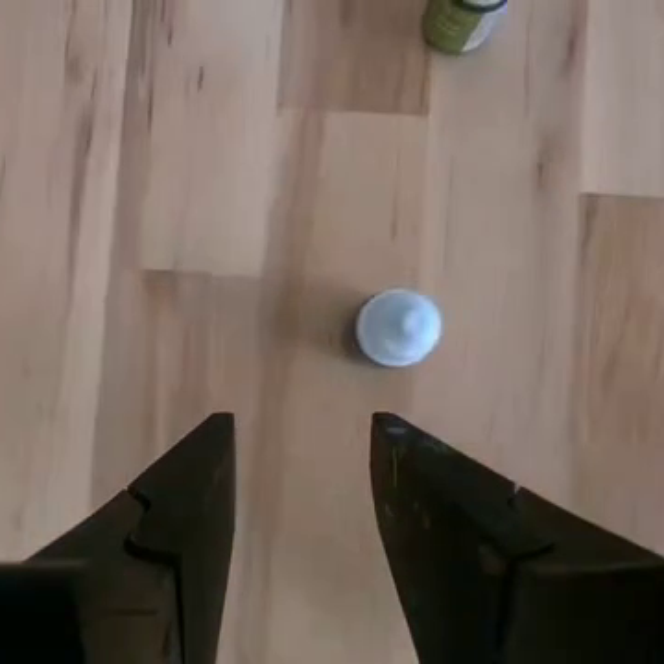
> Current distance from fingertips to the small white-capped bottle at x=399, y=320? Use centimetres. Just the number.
3.8
